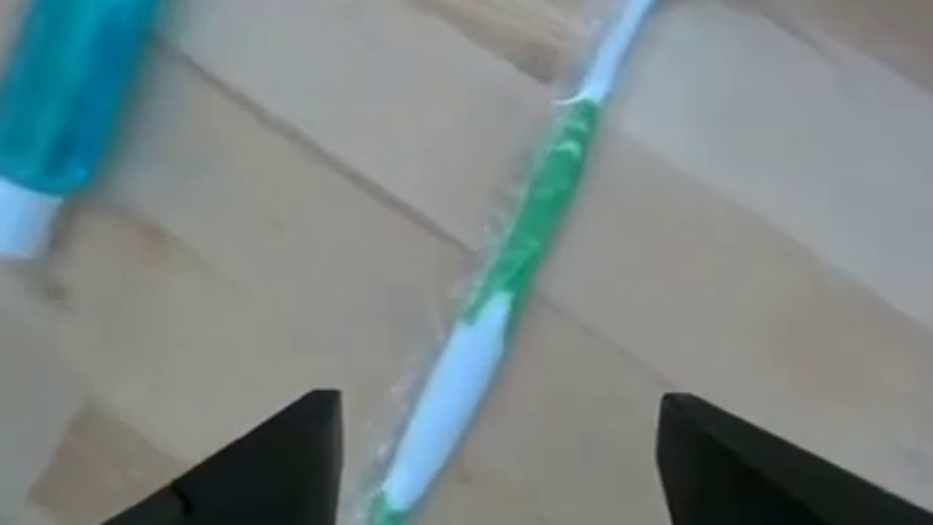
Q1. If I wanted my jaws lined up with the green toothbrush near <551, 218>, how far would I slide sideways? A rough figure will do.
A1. right 2 cm

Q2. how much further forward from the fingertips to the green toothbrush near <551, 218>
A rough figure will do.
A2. 9 cm

